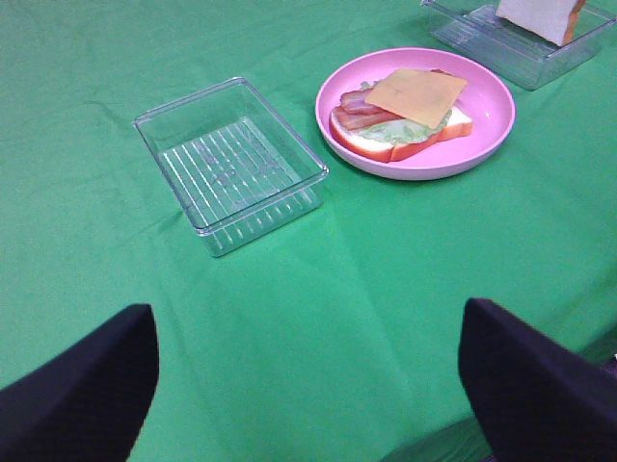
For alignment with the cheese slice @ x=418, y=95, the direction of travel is right.
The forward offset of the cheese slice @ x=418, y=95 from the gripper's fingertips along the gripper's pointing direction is 43cm.
